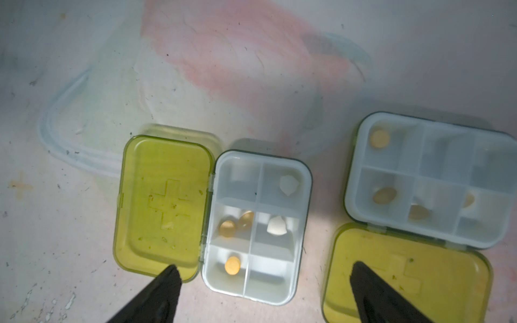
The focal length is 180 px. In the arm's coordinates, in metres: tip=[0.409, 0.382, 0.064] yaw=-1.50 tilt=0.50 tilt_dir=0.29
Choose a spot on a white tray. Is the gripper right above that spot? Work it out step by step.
White tray: at (257, 223)
Spot straight below the gripper: (267, 238)
Gap right in the picture ≈ -0.007 m
Gap up in the picture ≈ 0.010 m
Picture right, in the arm's axes = (cos(yaw), sin(yaw)) = (cos(-1.50), sin(-1.50)) = (0.071, -0.997)
Picture up, in the arm's axes = (-sin(yaw), cos(yaw)) = (0.997, 0.071)
Move = gap right × picture right + gap up × picture up = -0.007 × (0.071, -0.997) + 0.010 × (0.997, 0.071) = (0.009, 0.008) m
Target = tip + move = (0.409, 0.382) + (0.009, 0.008) = (0.418, 0.390) m
Length of the move = √(0.009² + 0.008²) = 0.012 m
Lined up (within 0.02 m)? 0.012 < 0.02, so yes
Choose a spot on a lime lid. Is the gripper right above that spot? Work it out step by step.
Lime lid: at (163, 204)
Spot straight below the gripper: (267, 238)
Gap right in the picture ≈ -0.086 m
Gap up in the picture ≈ 0.021 m
Picture right, in the arm's axes = (cos(yaw), sin(yaw)) = (cos(-1.50), sin(-1.50)) = (0.071, -0.997)
Picture up, in the arm's axes = (-sin(yaw), cos(yaw)) = (0.997, 0.071)
Move = gap right × picture right + gap up × picture up = -0.086 × (0.071, -0.997) + 0.021 × (0.997, 0.071) = (0.015, 0.087) m
Target = tip + move = (0.409, 0.382) + (0.015, 0.087) = (0.424, 0.469) m
Length of the move = √(0.015² + 0.087²) = 0.088 m
Lined up (within 0.02 m)? 0.088 ≥ 0.02, so no
